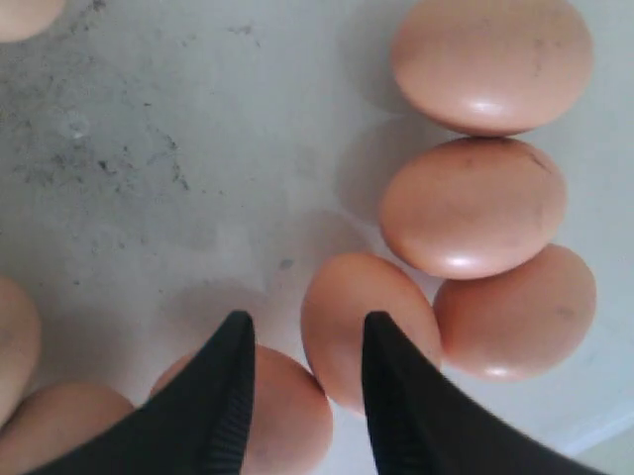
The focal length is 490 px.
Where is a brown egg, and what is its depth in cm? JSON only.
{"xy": [491, 66], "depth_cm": 11.6}
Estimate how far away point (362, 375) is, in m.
0.118
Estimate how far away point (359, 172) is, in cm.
16.3
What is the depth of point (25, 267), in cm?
13.9
